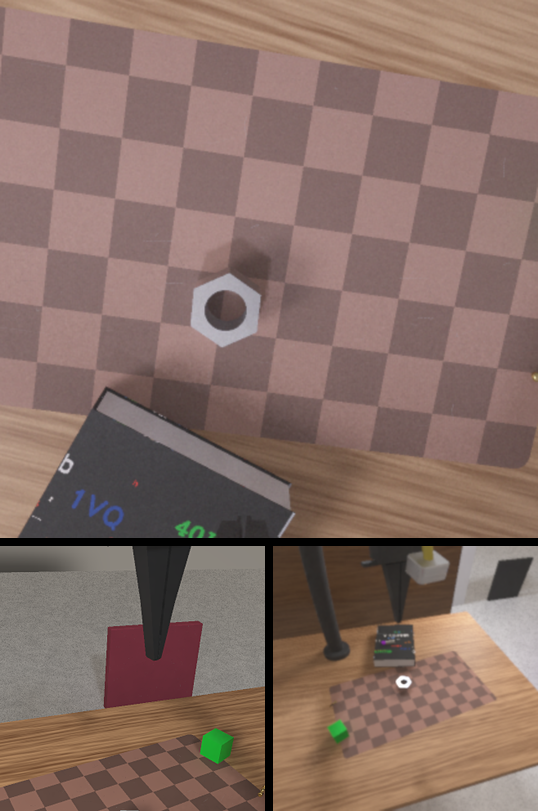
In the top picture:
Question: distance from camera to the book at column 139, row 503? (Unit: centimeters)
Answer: 35.4 centimeters

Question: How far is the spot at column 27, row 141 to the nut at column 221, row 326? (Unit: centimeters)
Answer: 15.5 centimeters

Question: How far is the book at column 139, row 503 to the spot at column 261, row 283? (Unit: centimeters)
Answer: 14.7 centimeters

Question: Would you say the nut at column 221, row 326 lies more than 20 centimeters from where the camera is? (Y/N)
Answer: Y

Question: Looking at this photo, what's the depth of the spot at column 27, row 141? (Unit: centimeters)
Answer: 34.1 centimeters

